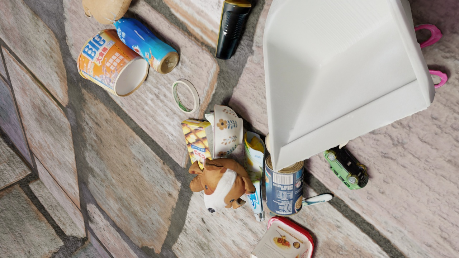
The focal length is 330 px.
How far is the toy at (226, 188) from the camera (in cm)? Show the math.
Edges: (189, 186), (255, 187)
Real size ≈ 14.0 cm
Size in the image = √((255 − 189)² + (187 − 186)²) = 66 px
Depth = focal length × real size / size in the image = 330 × 14.0 / 66 = 70.0 cm
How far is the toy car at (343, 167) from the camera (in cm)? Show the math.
Edges: (330, 149), (365, 185)
Real size ≈ 8.7 cm
Size in the image = √((365 − 330)² + (185 − 149)²) = 50 px
Depth = focal length × real size / size in the image = 330 × 8.7 / 50 = 57.4 cm
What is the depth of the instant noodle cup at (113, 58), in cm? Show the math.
Edges: (87, 41), (136, 90)
Real size ≈ 17.6 cm
Size in the image = √((136 − 87)² + (90 − 41)²) = 69 px
Depth = focal length × real size / size in the image = 330 × 17.6 / 69 = 84.2 cm
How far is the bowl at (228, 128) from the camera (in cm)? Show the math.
Edges: (223, 105), (223, 157)
Real size ≈ 11.0 cm
Size in the image = 157 − 105 = 52 px
Depth = focal length × real size / size in the image = 330 × 11.0 / 52 = 69.8 cm
